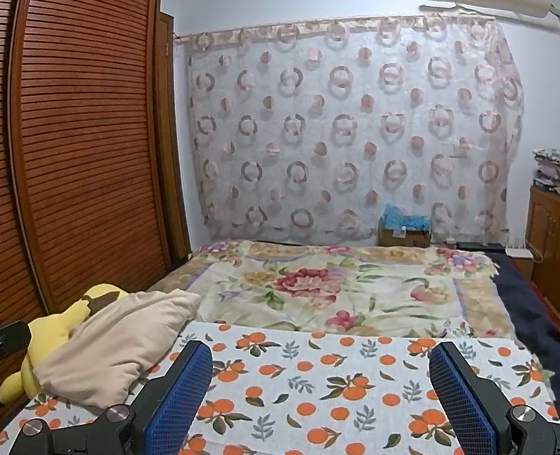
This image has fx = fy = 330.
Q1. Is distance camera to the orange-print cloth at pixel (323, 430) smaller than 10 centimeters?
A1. No

